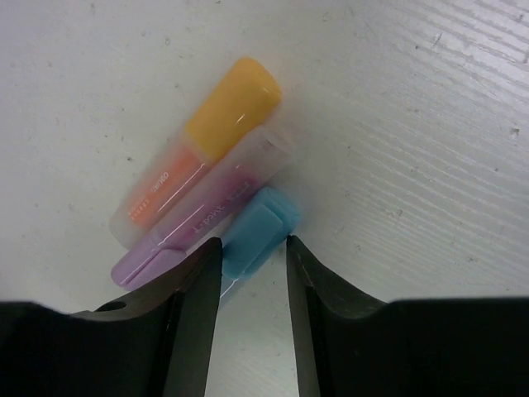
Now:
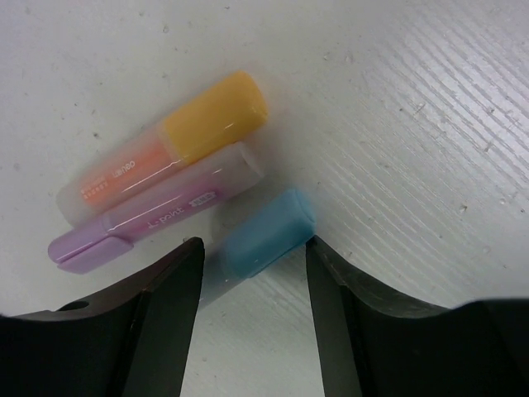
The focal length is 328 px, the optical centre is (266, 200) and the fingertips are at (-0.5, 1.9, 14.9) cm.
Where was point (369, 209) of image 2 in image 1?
[409, 160]
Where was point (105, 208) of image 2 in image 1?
[151, 223]
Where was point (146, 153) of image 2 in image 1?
[176, 162]
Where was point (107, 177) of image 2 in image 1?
[147, 194]
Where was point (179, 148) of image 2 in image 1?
[205, 148]
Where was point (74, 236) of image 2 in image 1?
[131, 258]
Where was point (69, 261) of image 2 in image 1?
[132, 282]
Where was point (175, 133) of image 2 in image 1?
[198, 135]
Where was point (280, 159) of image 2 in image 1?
[304, 132]
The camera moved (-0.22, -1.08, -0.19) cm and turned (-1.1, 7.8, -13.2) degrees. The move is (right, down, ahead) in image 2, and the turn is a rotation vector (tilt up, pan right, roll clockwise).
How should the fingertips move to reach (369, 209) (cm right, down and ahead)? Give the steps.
Match in image 1: (409, 160)
Lens distortion: small
Without the rotation = (409, 160) rotated by (1.1, -7.8, 13.2) degrees = (365, 183)
Disparity in y = 183 − 209 = -26 px
Pixels from centre = 183 − 200 = -17 px
Depth = (focal length × move down − pixels from centre × move ahead) ÷ disparity = (328 × (-1.08) − (-17) × (-0.19)) ÷ (-26) = (-354.24 − 3.23) ÷ (-26) = -357.47 ÷ (-26) = 13.7 cm
Right of the camera = (x − centre x) × depth ÷ focal length = (369 − 266) × 13.7 ÷ 328 = 4.3 cm
Down from the camera = (y − centre y) × depth ÷ focal length = (209 − 200) × 13.7 ÷ 328 = 0.4 cm
From the fingertips = (right, down, depth) − fingertips = (4.3, 0.4, 13.7) − (-0.5, 1.9, 14.9) = (4.8, -1.5, -1.2) cm
Is that point where the fingertips would close? no
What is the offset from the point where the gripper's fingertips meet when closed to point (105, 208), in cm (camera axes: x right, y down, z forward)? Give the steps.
Match in image 1: (151, 223)
Lens distortion: small
Without the rotation = (151, 223) rotated by (1.1, -7.8, 13.2) degrees = (97, 184)
Disparity in y = 184 − 208 = -24 px
Pixels from centre = 184 − 200 = -16 px
Depth = (focal length × move down − pixels from centre × move ahead) ÷ disparity = (328 × (-1.08) − (-16) × (-0.19)) ÷ (-24) = (-354.24 − 3.04) ÷ (-24) = -357.28 ÷ (-24) = 14.9 cm
Right of the camera = (x − centre x) × depth ÷ focal length = (105 − 266) × 14.9 ÷ 328 = -7.3 cm
Down from the camera = (y − centre y) × depth ÷ focal length = (208 − 200) × 14.9 ÷ 328 = 0.4 cm
From the fingertips = (right, down, depth) − fingertips = (-7.3, 0.4, 14.9) − (-0.5, 1.9, 14.9) = (-6.8, -1.5, 0.0) cm
Is that point where the fingertips would close? no
